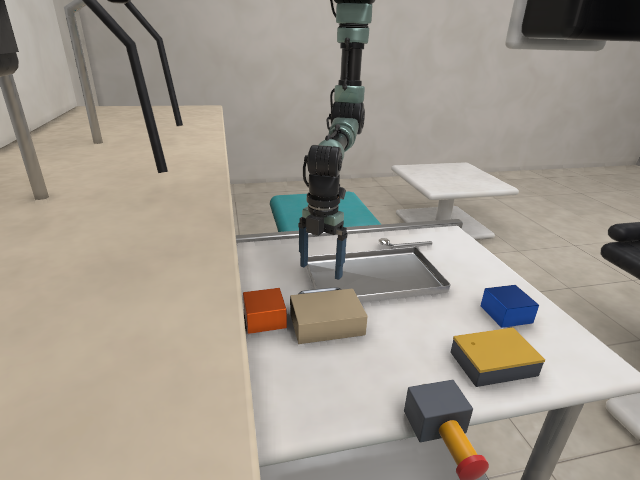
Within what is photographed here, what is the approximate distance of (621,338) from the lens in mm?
2149

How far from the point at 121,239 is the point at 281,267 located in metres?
0.407

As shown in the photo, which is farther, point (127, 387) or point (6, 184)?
point (6, 184)

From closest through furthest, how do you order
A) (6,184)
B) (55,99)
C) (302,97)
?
1. (6,184)
2. (55,99)
3. (302,97)

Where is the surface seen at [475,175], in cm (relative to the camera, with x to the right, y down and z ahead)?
(122.9, -51.0, 320.2)

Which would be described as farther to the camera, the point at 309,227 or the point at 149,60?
the point at 149,60

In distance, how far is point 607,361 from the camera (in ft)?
2.554

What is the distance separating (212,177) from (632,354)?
86.50 inches

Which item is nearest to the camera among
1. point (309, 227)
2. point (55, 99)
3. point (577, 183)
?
point (309, 227)

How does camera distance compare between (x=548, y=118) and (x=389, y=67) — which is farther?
(x=548, y=118)

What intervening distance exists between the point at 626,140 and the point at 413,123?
114.03 inches

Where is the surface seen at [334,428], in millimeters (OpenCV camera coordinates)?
(23, 293, 629)

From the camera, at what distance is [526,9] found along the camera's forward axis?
111.8cm

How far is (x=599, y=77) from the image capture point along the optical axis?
4.534 meters

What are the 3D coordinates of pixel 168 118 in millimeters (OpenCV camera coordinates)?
(-898, -720, 2402)

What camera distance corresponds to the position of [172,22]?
133.64 inches

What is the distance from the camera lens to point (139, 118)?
237.7 cm

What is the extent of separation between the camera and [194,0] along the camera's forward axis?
132.30 inches

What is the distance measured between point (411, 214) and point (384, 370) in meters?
2.810

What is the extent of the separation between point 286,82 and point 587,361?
358.2cm

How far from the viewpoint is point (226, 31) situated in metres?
3.513

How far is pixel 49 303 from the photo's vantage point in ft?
2.546

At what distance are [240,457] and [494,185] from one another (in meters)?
2.930
